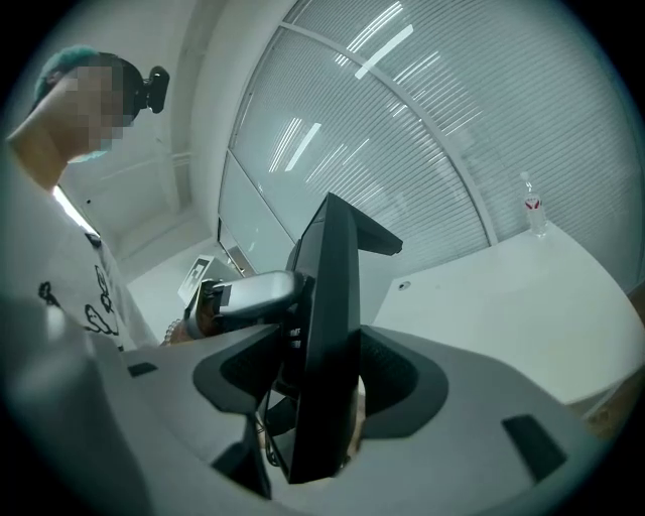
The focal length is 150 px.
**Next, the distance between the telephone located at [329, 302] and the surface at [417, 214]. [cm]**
70.1 cm.

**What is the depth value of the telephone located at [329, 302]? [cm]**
10.1 cm.

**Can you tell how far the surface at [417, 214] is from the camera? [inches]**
24.2 in.

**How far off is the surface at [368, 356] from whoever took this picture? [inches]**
3.5 in.

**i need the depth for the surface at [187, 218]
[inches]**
100.7 in.

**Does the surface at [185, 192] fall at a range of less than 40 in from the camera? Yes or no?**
No.

